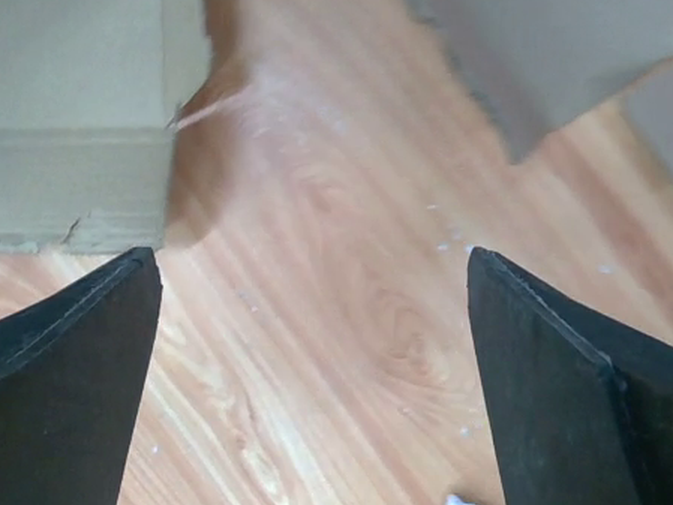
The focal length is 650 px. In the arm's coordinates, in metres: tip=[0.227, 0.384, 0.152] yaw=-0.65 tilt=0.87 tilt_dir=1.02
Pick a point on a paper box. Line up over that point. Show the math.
Paper box: at (30, 6)
Where the gripper would land: (340, 227)
Offset right in the picture ≈ -0.142 m
Offset up in the picture ≈ 0.103 m
Picture right, in the arm's axes = (cos(yaw), sin(yaw)) = (cos(-0.65), sin(-0.65)) = (0.796, -0.605)
Picture up, in the arm's axes = (-sin(yaw), cos(yaw)) = (0.605, 0.796)
Move = offset right * picture right + offset up * picture up = -0.142 * (0.796, -0.605) + 0.103 * (0.605, 0.796) = (-0.051, 0.168) m
Goal = tip + move = (0.227, 0.384) + (-0.051, 0.168) = (0.176, 0.552) m
Length of the move = sqrt((-0.051)^2 + 0.168^2) = 0.176 m
Lined up before the move (within 0.02 m)? 0.176 >= 0.02, so no
